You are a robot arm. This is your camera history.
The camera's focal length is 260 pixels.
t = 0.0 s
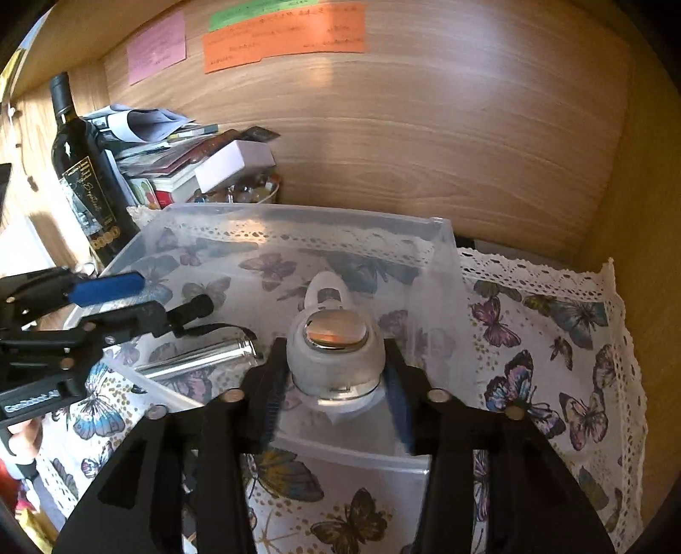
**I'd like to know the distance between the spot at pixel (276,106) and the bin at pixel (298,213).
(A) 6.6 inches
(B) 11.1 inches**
A

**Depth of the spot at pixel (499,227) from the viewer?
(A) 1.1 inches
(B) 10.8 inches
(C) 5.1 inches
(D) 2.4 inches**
B

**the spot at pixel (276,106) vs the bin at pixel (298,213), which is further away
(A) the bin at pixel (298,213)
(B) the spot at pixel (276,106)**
B

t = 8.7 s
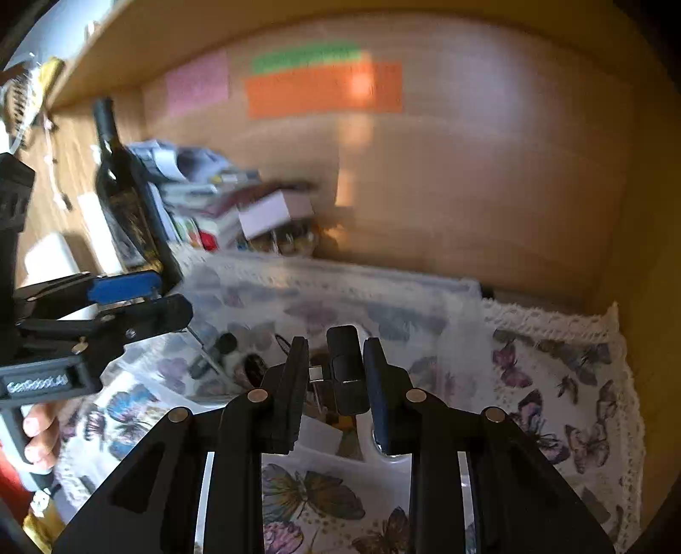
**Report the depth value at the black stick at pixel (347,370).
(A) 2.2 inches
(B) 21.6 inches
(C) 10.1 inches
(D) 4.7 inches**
D

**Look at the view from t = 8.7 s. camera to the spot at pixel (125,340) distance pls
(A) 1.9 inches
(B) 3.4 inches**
B

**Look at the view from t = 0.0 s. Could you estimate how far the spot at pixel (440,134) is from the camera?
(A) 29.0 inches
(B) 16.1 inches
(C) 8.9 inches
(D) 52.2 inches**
C

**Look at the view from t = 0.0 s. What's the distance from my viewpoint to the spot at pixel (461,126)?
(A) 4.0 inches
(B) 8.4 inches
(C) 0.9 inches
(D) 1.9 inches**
B

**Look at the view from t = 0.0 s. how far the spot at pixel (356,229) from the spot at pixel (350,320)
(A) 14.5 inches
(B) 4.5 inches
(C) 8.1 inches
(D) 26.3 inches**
B

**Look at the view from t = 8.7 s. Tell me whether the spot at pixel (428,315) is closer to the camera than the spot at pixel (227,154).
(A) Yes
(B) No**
A

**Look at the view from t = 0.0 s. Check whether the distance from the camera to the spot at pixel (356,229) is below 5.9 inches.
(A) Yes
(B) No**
B

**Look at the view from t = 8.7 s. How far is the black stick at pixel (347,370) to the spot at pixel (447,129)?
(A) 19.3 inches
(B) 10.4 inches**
B

